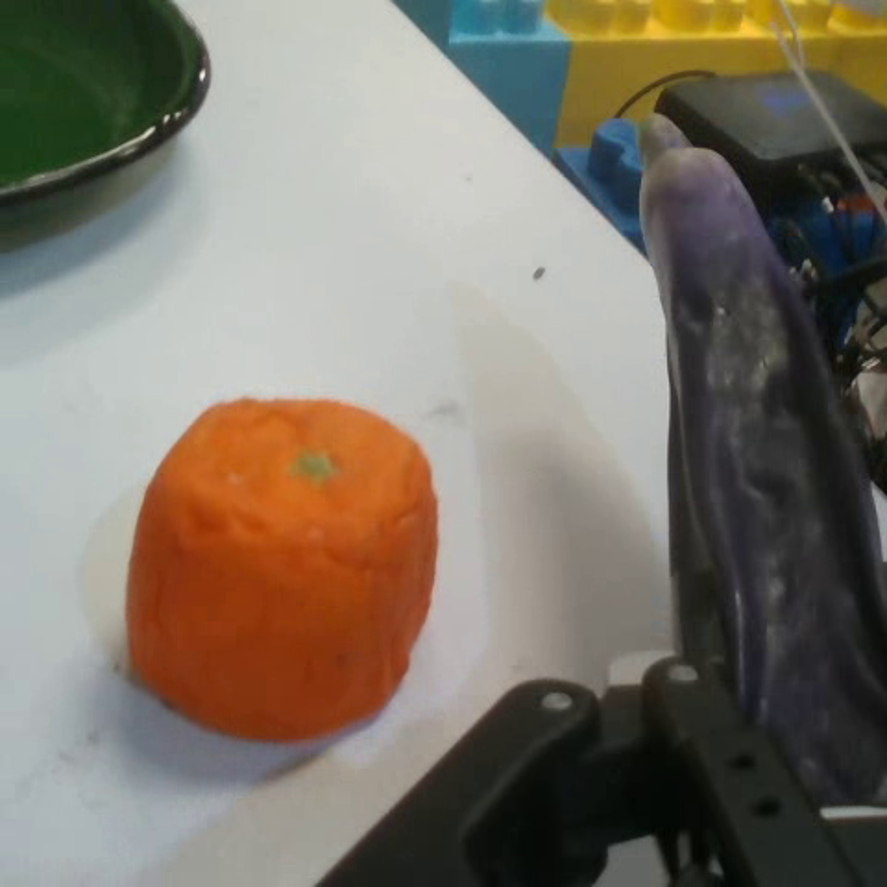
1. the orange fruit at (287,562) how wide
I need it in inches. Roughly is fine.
about 2 inches
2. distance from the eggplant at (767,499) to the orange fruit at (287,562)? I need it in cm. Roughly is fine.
about 9 centimetres
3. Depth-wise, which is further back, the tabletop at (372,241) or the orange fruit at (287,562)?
the tabletop
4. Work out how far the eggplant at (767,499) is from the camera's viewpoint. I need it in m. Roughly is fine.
about 0.17 metres
